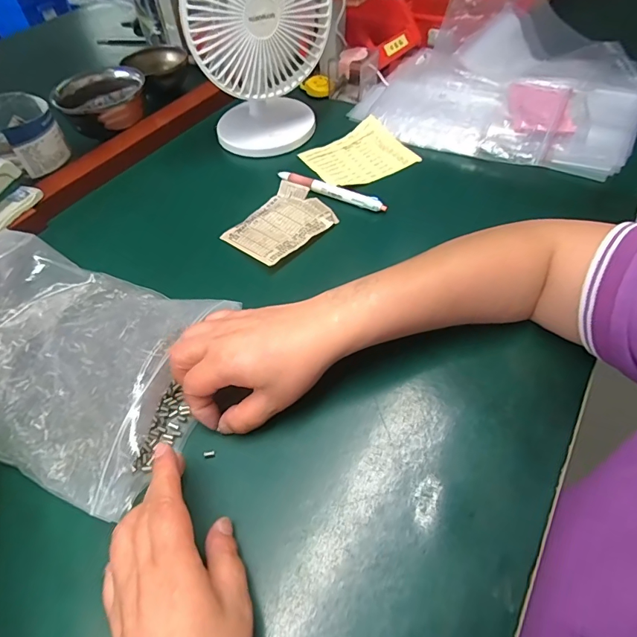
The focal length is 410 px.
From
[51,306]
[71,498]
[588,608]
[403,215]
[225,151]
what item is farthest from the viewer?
[225,151]

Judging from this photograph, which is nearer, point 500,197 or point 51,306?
point 51,306

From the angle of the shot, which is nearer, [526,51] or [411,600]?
[411,600]

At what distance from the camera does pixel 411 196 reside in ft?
1.639

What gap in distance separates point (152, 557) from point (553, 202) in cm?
51.1

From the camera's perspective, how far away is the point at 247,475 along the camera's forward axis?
0.300 meters

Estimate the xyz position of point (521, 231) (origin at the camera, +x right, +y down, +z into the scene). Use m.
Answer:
(0.164, -0.070, 0.344)

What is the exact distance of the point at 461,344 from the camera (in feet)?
1.170

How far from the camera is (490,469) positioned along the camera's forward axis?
29.6cm

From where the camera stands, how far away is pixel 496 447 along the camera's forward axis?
304 mm

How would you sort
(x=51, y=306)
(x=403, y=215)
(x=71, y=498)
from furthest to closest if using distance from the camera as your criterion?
(x=403, y=215) → (x=51, y=306) → (x=71, y=498)

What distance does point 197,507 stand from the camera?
289 mm

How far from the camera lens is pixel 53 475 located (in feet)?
0.951

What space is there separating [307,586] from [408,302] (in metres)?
0.196

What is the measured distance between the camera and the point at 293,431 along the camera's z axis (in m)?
0.317

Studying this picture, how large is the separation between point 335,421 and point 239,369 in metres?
0.089

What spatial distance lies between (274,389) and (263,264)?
16.6 cm

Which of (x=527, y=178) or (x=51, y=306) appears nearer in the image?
(x=51, y=306)

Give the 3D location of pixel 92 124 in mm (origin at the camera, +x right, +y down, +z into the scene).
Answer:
(-322, -276, 570)

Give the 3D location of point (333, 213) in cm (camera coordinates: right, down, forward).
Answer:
(1.6, -11.7, 46.1)

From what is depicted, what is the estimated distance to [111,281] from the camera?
1.352ft

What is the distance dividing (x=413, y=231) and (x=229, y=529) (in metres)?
0.357

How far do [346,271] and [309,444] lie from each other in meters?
0.195
